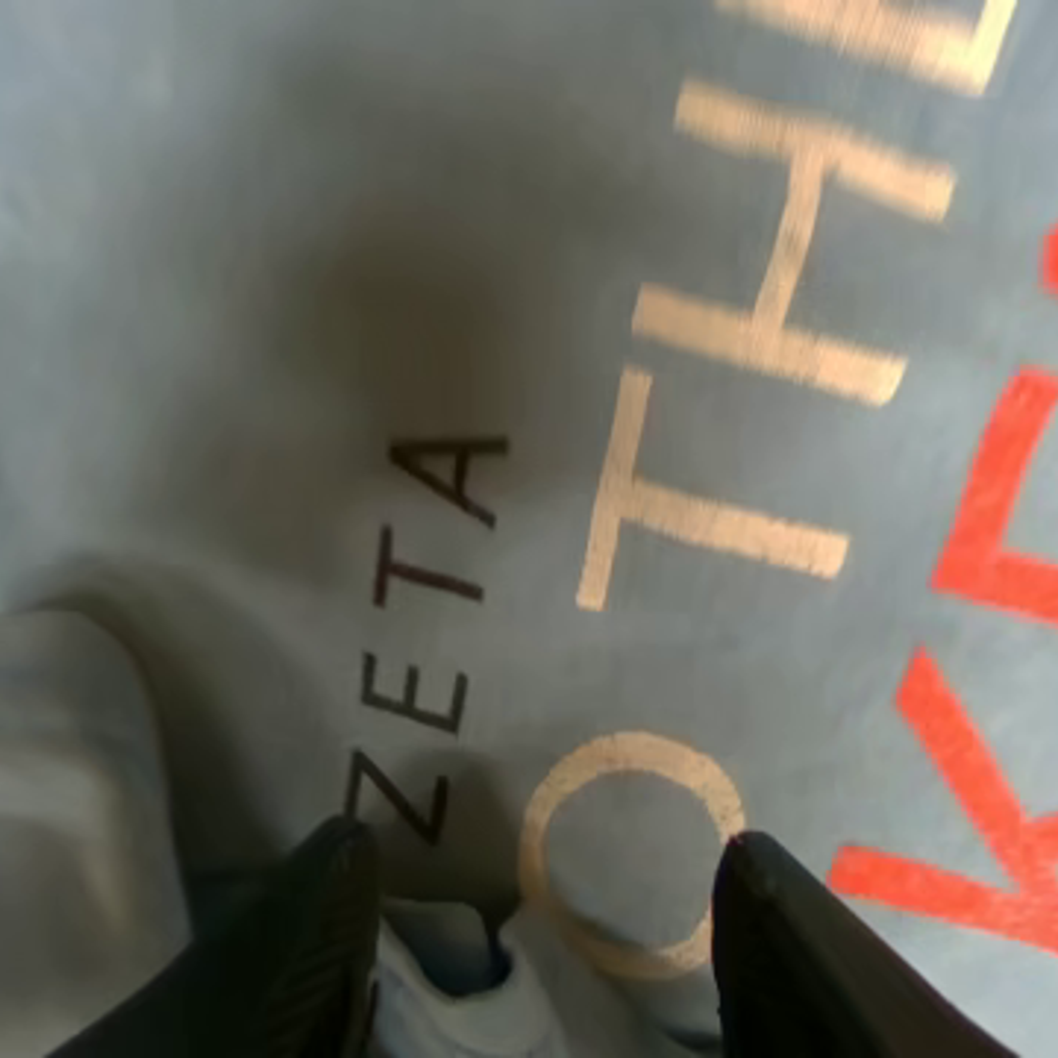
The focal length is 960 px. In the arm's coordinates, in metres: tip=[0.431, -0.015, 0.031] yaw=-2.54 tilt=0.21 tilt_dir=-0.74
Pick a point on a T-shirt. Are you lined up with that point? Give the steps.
T-shirt: pixel (198, 354)
Where the gripper would land: (559, 720)
Gap right in the image ≈ -0.045 m
Gap up in the image ≈ 0.048 m
Image right, in the arm's axes = (cos(yaw), sin(yaw)) = (cos(-2.54), sin(-2.54)) = (-0.824, -0.566)
Image up, in the arm's axes = (-sin(yaw), cos(yaw)) = (0.566, -0.824)
Move = gap right · image right + gap up · image up = -0.045 · (-0.824, -0.566) + 0.048 · (0.566, -0.824) = (0.064, -0.014) m
Goal = tip + move = (0.431, -0.015) + (0.064, -0.014) = (0.495, -0.029) m
Distance to move = √(0.064² + (-0.014)²) = 0.066 m
Lined up (within 0.02 m)? 0.066 ≥ 0.02, so no
